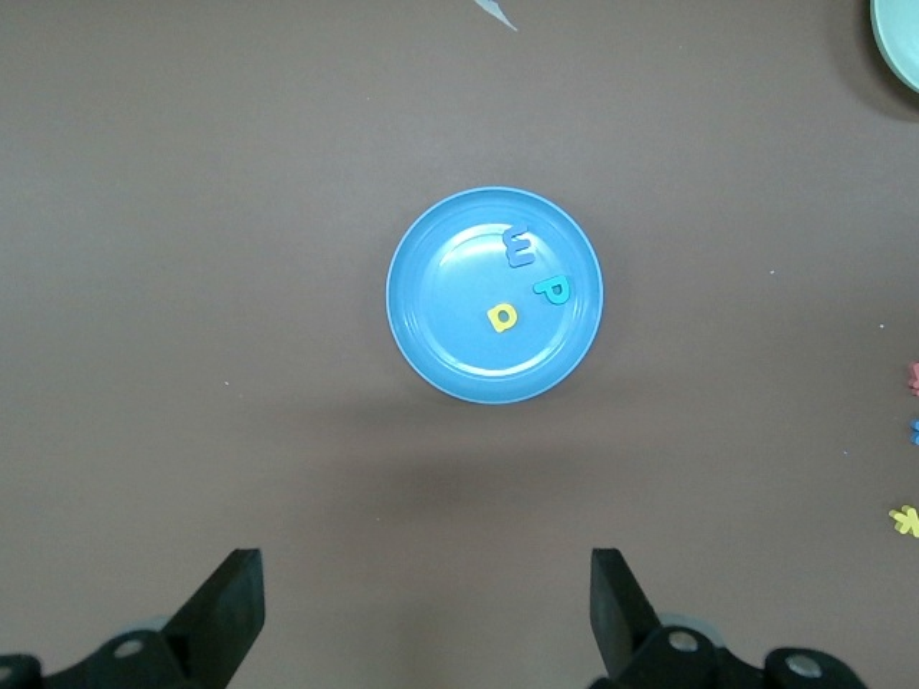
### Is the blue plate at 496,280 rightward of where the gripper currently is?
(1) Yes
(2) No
(1) Yes

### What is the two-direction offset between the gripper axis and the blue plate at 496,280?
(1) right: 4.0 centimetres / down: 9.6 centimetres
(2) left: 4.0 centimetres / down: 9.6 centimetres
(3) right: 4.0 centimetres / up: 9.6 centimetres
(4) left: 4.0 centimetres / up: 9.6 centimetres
(3) right: 4.0 centimetres / up: 9.6 centimetres

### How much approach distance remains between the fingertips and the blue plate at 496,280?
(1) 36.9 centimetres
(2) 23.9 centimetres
(1) 36.9 centimetres

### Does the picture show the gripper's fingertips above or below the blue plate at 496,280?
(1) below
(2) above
(1) below

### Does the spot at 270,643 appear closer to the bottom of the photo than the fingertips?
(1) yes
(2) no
(1) yes

